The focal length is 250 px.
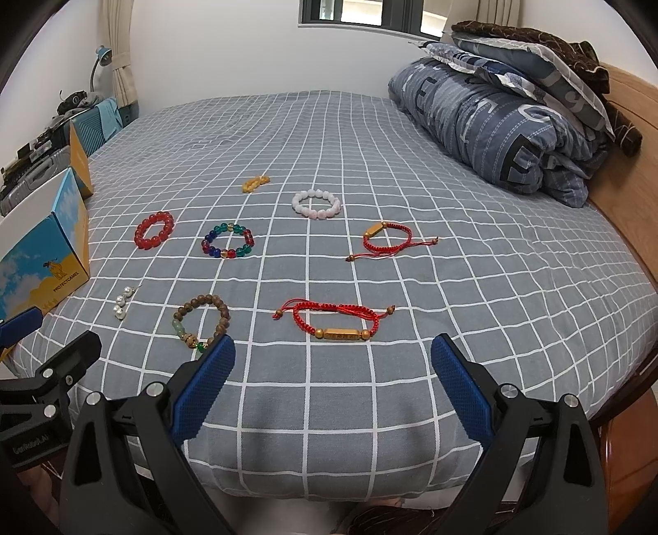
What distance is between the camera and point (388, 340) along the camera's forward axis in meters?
0.21

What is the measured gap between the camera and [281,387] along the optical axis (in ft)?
0.56

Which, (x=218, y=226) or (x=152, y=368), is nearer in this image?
(x=152, y=368)

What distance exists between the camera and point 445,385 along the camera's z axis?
0.10 m

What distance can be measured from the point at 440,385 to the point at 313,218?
0.822 ft

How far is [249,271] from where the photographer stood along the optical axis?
256mm

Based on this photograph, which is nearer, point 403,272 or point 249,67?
point 403,272

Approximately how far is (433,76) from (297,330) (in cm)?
91.2

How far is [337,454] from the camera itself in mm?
139

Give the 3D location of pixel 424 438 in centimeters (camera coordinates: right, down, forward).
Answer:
(6.5, 12.5, 14.7)

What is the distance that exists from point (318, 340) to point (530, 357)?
21.0 cm

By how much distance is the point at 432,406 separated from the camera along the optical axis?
0.538 feet

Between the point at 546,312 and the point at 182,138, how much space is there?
41.23 inches

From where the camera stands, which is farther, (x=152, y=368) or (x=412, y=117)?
(x=412, y=117)

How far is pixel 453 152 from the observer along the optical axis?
2.059 feet

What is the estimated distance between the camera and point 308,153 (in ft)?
1.81

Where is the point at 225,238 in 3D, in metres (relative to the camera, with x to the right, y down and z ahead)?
(-0.137, -0.037, 0.294)

